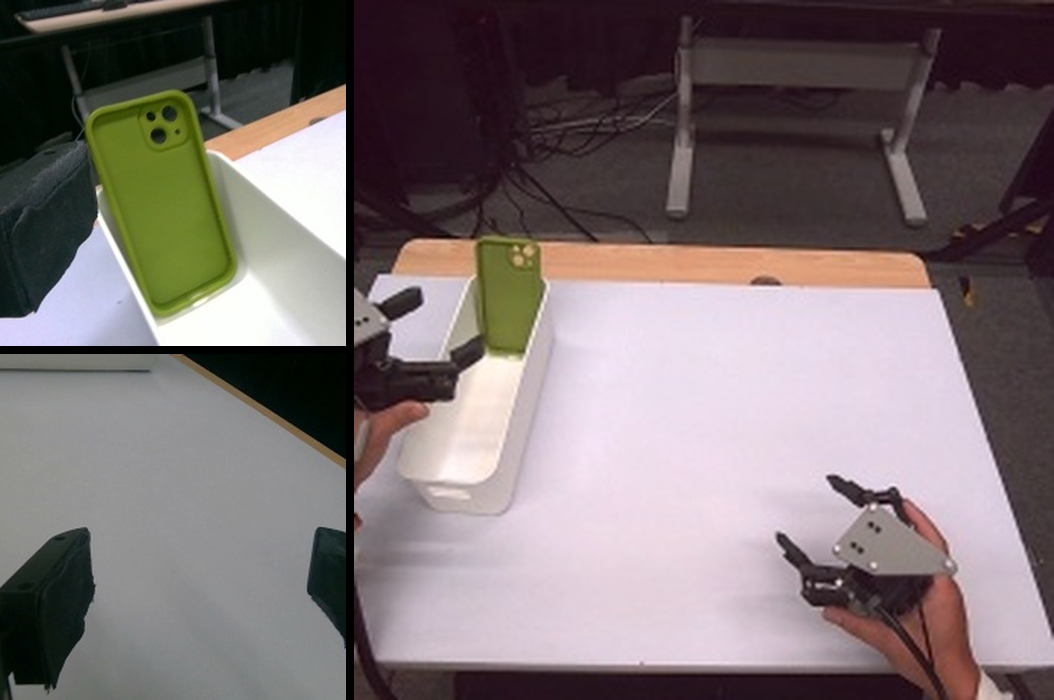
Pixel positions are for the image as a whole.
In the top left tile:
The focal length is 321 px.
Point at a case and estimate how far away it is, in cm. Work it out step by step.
Location: (162, 206)
Edges: (134, 99), (192, 304)
Size in pixels = √((192 - 134)² + (304 - 99)²) = 213 px
Real size ≈ 15.4 cm
Distance from the camera = focal length · real size / size in pixels = 321 · 15.4 / 213 = 23.2 cm
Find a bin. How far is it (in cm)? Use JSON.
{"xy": [307, 272], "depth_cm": 18.6}
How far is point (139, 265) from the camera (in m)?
0.226
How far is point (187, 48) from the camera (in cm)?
207.1
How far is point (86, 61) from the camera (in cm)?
170.7
